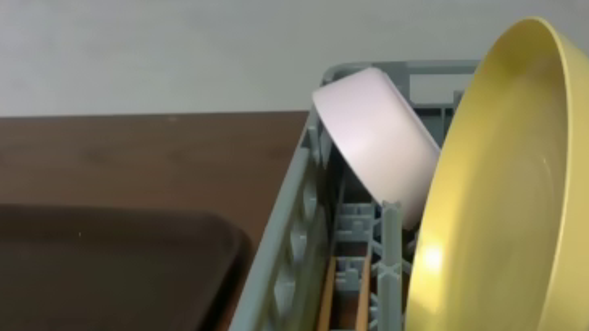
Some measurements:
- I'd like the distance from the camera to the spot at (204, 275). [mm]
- 382 millimetres.
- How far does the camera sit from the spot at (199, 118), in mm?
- 633 millimetres.
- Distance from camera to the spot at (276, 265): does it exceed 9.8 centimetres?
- Yes.
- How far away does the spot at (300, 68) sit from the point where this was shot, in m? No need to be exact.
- 0.60 metres.
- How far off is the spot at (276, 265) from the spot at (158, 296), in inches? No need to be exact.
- 6 inches.
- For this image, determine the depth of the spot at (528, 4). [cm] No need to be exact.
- 52 centimetres.
